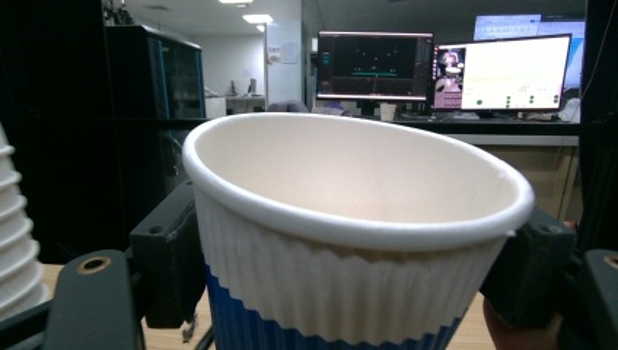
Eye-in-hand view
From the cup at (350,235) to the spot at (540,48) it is 1.99m.
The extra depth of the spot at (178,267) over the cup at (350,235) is 0.02m.
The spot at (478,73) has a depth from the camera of 1.63m.
